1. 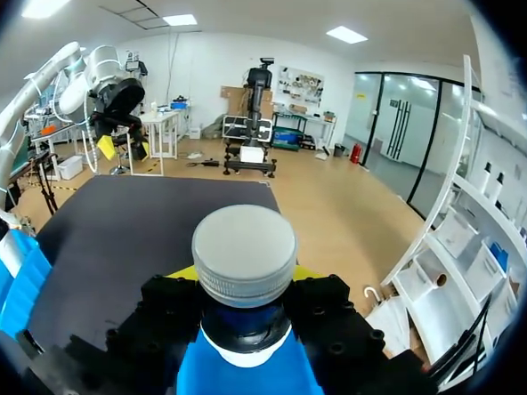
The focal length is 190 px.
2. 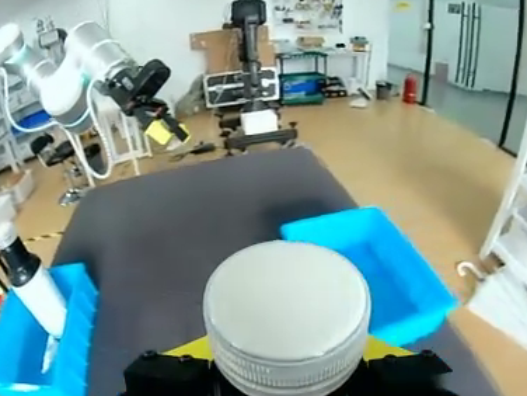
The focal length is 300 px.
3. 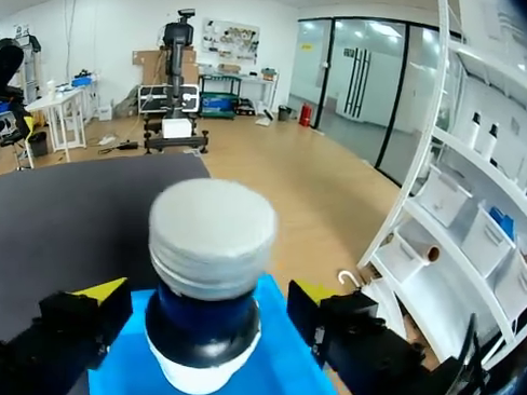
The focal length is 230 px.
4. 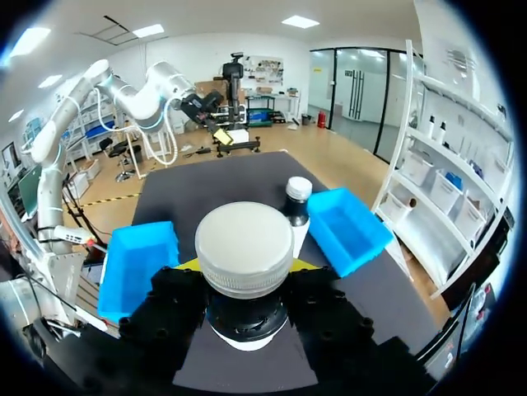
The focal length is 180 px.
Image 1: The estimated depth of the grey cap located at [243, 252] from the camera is 0.07 metres.
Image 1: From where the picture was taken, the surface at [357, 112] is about 3.85 metres away.
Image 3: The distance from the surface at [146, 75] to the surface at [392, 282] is 3.96 metres.
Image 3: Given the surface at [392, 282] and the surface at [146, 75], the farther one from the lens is the surface at [146, 75].
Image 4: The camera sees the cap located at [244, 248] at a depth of 0.07 metres.
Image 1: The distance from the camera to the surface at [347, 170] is 3.32 metres.
